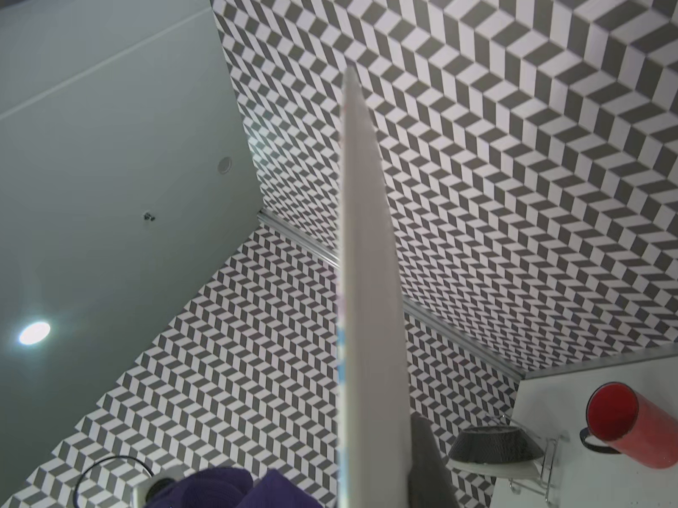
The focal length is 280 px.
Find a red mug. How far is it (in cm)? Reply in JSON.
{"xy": [641, 432], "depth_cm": 38.1}
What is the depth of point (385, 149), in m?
0.481
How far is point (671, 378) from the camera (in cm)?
44.4
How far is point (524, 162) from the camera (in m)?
0.374
